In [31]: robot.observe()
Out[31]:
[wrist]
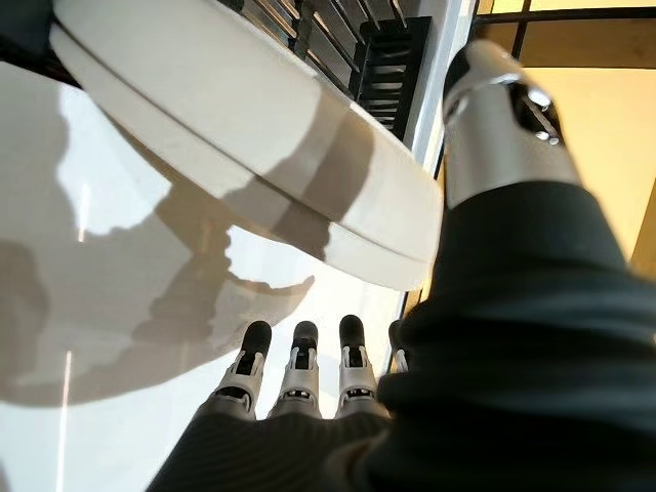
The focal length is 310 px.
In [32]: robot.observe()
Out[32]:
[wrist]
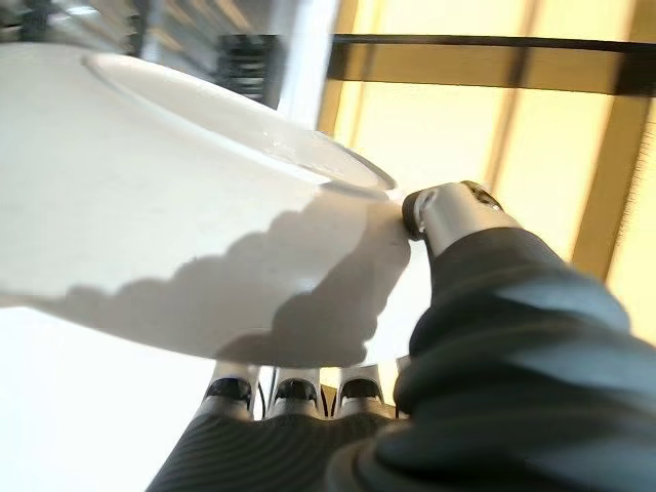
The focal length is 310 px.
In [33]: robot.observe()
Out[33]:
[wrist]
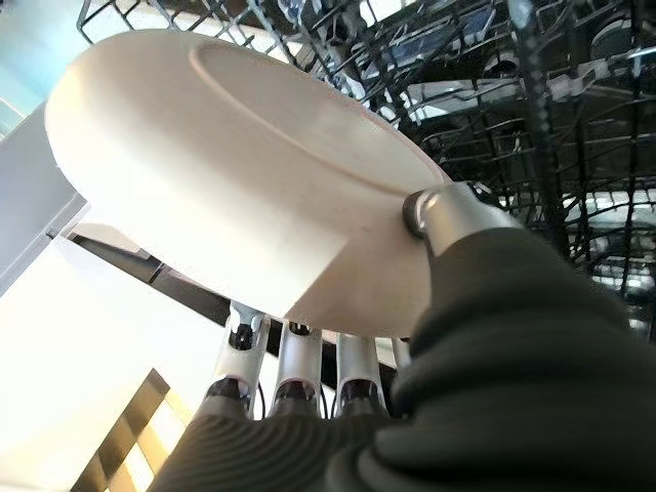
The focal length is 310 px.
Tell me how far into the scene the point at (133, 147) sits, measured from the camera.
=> ~83 mm
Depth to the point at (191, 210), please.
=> ~85 mm
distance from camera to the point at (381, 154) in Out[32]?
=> ~563 mm
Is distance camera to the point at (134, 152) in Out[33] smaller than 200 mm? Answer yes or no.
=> yes
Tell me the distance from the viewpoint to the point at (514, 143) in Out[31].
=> ~64 mm
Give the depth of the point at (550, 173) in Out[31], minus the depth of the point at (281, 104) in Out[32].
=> -362 mm
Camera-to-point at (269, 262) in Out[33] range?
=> ~88 mm
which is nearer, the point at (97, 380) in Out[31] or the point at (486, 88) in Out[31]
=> the point at (486, 88) in Out[31]
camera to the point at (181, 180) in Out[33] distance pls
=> ~83 mm
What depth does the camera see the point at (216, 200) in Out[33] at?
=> ~85 mm
